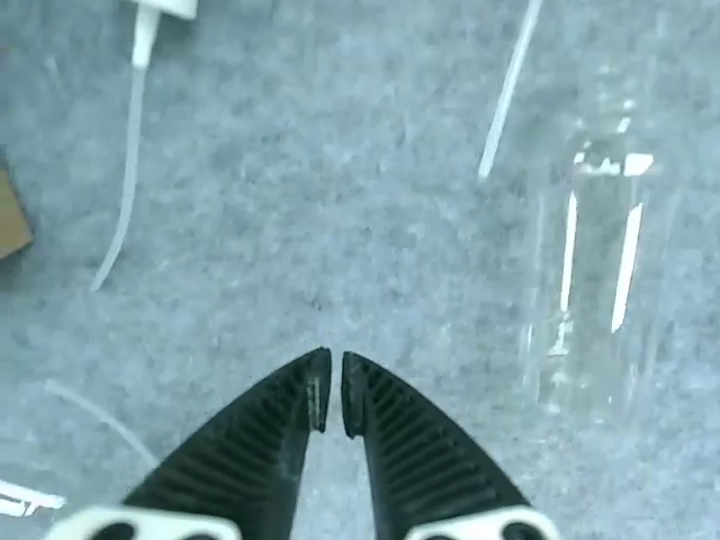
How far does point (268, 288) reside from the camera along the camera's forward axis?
190mm

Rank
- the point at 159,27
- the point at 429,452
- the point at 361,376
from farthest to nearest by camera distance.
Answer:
the point at 159,27
the point at 361,376
the point at 429,452

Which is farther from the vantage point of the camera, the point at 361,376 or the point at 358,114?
the point at 358,114

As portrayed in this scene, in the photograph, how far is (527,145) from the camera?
0.160 metres

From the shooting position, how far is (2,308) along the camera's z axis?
8.01 inches

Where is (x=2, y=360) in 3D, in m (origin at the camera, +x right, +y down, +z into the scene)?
(-0.158, 0.038, 0.216)

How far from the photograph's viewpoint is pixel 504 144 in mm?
160

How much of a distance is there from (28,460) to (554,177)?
0.267m

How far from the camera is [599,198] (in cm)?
16.6

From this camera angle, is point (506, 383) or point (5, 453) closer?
point (506, 383)

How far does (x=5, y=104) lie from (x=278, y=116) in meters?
0.091

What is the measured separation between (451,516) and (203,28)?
0.479ft

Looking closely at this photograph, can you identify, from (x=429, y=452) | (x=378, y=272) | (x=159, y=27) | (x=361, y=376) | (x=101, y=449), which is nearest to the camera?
(x=429, y=452)

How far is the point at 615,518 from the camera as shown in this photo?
234 millimetres

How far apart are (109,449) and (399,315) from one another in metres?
0.154

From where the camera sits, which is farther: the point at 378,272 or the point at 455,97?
the point at 378,272

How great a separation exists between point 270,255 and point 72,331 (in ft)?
0.303

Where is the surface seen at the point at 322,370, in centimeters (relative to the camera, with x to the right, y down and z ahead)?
(-1.2, 2.4, 11.9)

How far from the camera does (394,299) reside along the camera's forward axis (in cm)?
18.9

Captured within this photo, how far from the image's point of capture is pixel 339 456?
0.228 metres

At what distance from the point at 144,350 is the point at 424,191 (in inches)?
5.17

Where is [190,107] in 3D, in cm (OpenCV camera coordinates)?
(-5.8, -5.2, 16.2)

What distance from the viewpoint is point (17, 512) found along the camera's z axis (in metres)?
0.256
